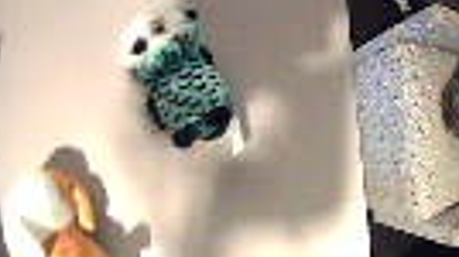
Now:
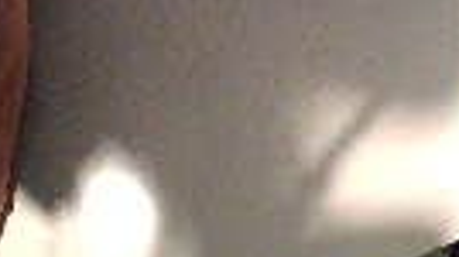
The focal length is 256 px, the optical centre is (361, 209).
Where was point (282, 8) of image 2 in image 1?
[218, 249]
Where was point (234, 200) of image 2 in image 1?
out of view
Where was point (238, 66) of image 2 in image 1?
out of view
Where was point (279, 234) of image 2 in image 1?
out of view
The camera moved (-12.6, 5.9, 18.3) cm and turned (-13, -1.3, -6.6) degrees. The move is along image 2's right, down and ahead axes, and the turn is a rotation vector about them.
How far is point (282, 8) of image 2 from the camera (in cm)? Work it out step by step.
In image 1: (218, 249)
Lens distortion: too large to triangulate
Estimated depth ≈ 9.7 cm
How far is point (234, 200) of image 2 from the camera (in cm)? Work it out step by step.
In image 1: out of view, so can't triangulate
Estimated depth ≈ 12.3 cm
